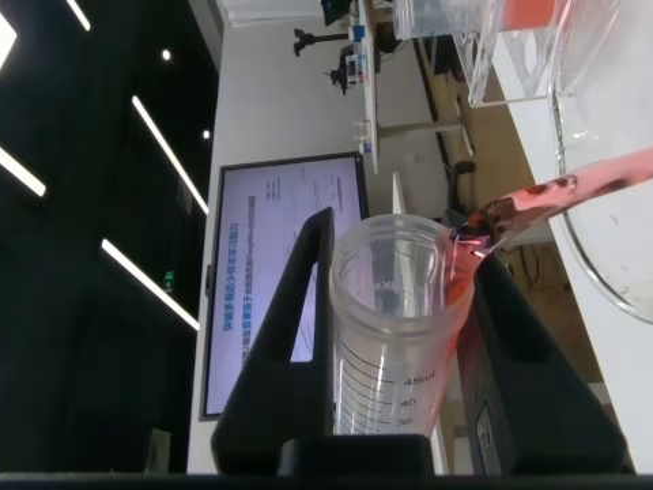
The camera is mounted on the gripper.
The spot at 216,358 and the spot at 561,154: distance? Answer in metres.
2.824m
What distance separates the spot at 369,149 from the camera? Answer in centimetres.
314.5cm
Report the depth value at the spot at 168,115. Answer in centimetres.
556.4cm
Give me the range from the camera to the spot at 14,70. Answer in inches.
147.8in
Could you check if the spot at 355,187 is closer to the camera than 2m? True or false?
false
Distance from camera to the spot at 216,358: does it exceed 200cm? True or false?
true
